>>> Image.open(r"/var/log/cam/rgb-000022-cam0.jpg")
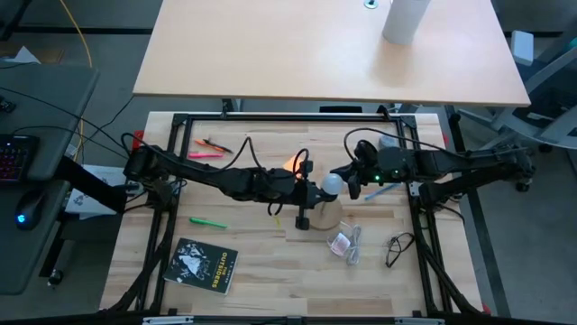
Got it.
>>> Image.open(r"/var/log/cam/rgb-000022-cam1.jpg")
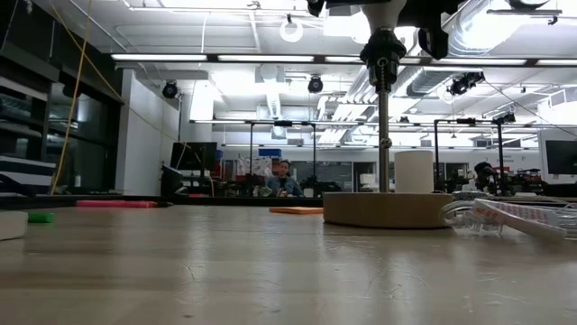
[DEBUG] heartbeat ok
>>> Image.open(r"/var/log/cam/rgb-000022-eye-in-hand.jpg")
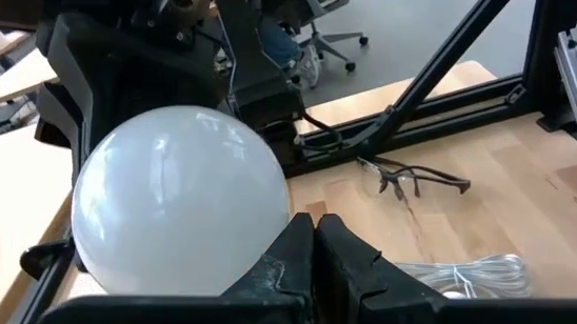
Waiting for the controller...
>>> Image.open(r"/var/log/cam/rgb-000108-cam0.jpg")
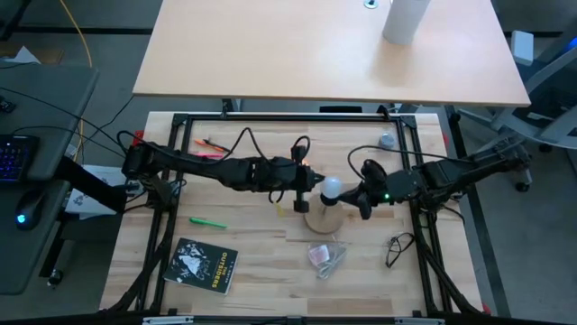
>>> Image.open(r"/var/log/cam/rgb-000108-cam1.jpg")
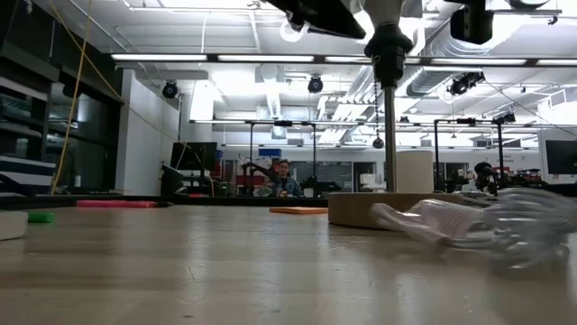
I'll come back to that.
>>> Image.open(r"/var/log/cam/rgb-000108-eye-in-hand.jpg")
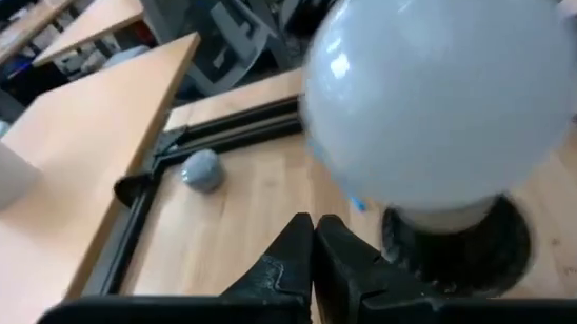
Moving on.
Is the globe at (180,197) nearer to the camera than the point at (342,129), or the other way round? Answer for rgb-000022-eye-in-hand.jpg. globe at (180,197)
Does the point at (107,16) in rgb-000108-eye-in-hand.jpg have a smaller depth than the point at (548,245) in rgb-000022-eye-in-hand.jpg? No.
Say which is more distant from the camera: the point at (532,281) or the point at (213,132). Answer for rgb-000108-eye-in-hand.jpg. point at (213,132)
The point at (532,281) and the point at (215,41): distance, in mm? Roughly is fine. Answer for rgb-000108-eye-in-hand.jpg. 1355
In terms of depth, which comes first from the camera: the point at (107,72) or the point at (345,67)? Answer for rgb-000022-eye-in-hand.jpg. point at (107,72)
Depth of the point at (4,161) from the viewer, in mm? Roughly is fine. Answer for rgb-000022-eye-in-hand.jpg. 970
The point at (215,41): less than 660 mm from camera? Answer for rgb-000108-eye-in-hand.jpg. No.
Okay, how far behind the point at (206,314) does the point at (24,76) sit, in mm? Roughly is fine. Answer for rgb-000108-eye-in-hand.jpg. 2492
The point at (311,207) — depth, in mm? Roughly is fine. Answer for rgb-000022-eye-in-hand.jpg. 463
